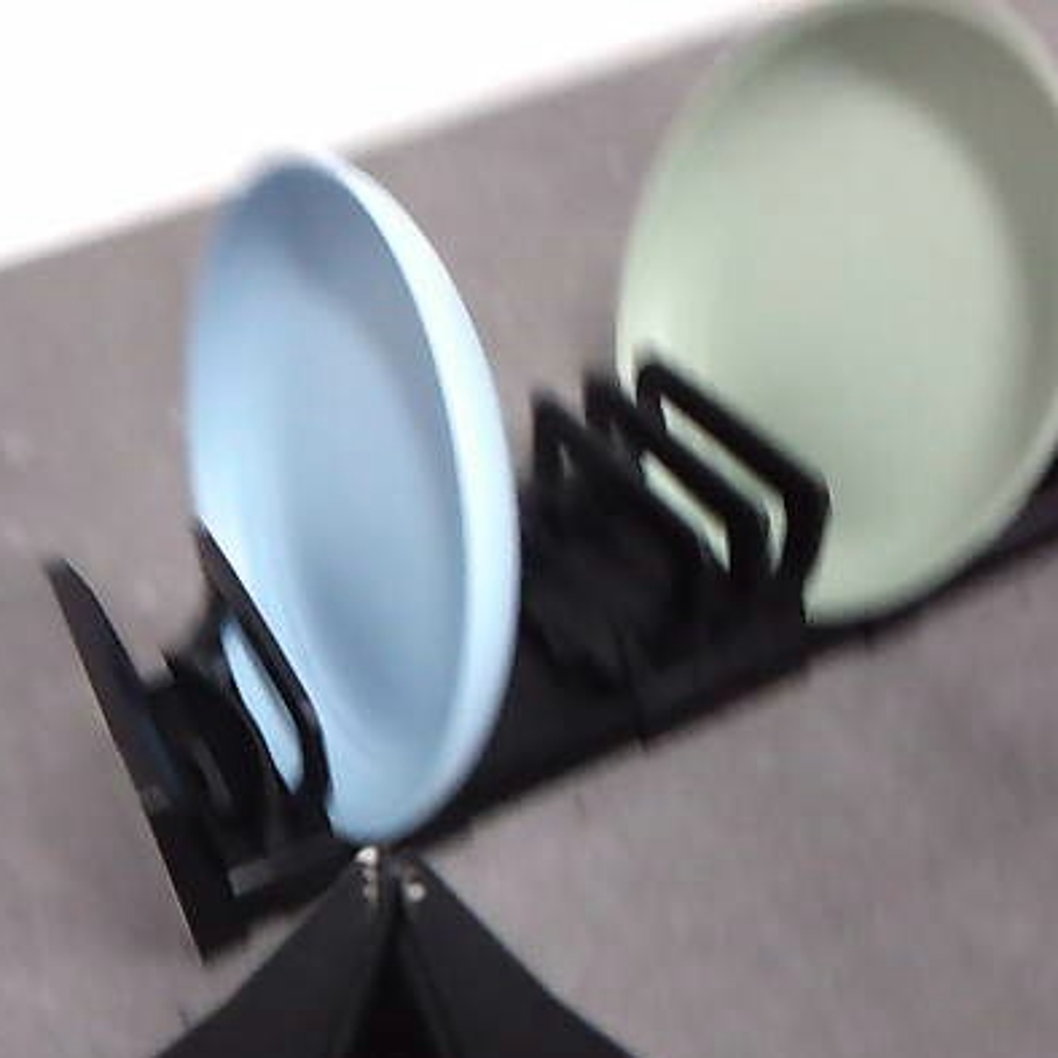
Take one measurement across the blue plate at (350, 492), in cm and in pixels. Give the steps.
True size ≈ 19.3 cm
Opposite edges: (274, 168), (434, 809)
Size in the image = √((434 − 274)² + (809 − 168)²) = 661 px
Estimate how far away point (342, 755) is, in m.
0.398
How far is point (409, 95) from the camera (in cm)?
79.3
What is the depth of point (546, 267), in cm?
65.9
